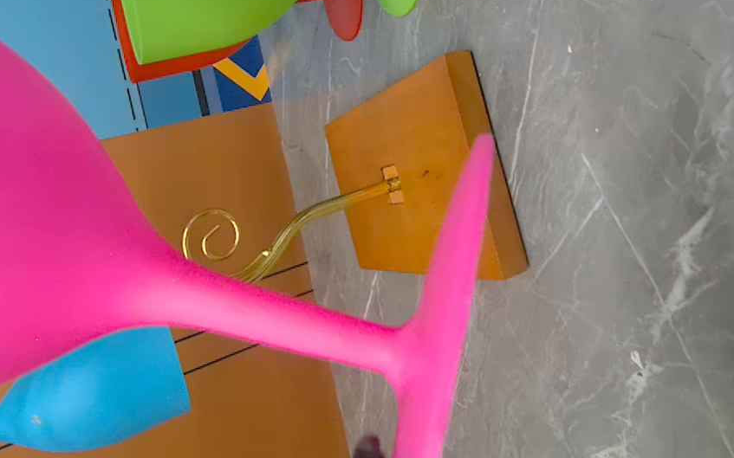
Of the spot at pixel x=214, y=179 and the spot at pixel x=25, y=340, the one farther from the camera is the spot at pixel x=214, y=179.
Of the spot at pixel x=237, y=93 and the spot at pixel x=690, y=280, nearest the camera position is the spot at pixel x=690, y=280.
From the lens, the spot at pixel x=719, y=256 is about 21.9cm away.
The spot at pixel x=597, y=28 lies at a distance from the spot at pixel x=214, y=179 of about 57.4cm.
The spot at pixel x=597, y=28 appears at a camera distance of 23.5cm.
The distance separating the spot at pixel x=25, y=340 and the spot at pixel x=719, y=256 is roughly 22.3cm.
